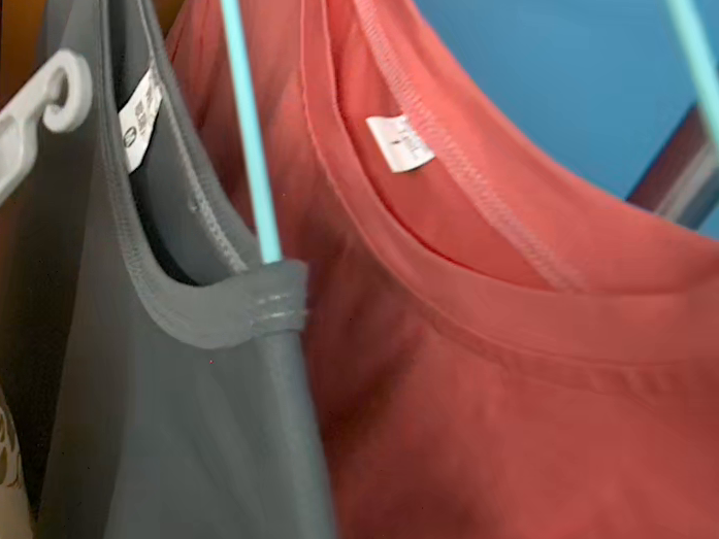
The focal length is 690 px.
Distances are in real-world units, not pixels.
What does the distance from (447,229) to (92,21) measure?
0.414 feet

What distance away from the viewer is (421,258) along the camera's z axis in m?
0.217

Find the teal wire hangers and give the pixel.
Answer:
(228, 19)

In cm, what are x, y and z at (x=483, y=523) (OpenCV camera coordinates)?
(2.9, 6.2, 19.8)

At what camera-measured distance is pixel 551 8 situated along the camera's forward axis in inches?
17.21

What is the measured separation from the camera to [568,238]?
18.6 centimetres

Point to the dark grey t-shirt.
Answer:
[189,513]

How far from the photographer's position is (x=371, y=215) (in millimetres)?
237

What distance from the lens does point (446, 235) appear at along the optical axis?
217 mm

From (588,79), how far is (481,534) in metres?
0.315

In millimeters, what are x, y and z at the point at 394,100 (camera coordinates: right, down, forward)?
(8, -49, 235)

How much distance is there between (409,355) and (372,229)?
0.040 metres

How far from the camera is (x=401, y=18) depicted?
24.0 cm

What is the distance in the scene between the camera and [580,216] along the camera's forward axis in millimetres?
185

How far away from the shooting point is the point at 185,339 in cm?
14.6

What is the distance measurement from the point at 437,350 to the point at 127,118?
108mm
